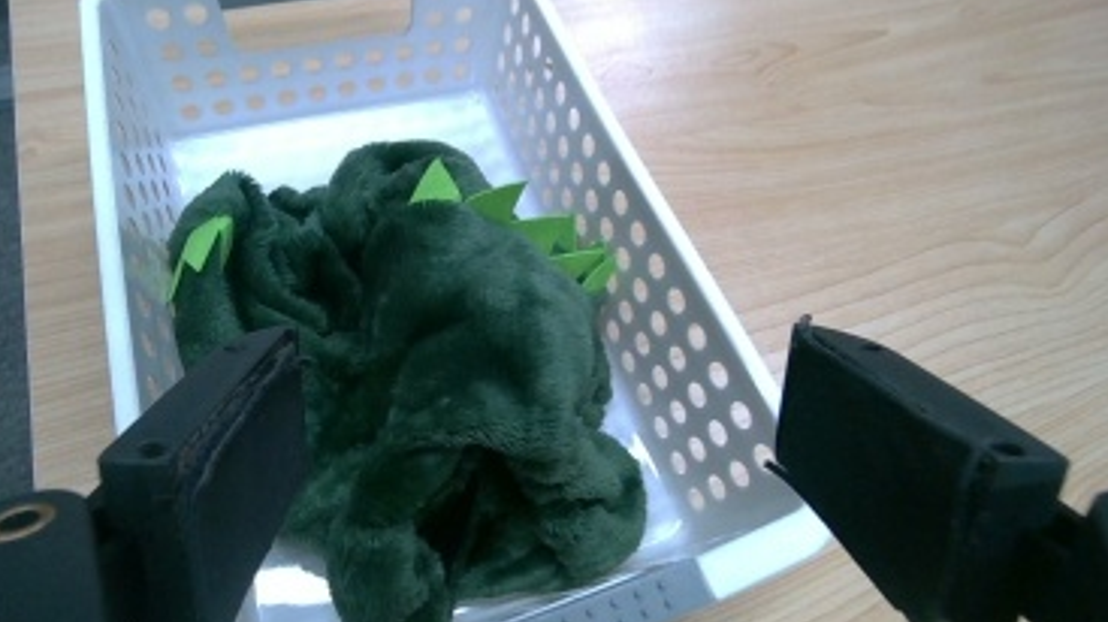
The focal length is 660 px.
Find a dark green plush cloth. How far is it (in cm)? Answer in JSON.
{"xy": [472, 499], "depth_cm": 20.5}
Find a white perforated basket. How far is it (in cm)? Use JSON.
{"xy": [475, 83], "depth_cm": 32.1}
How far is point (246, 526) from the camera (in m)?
0.078
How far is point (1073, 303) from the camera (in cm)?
31.2
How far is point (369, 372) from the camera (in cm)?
19.6
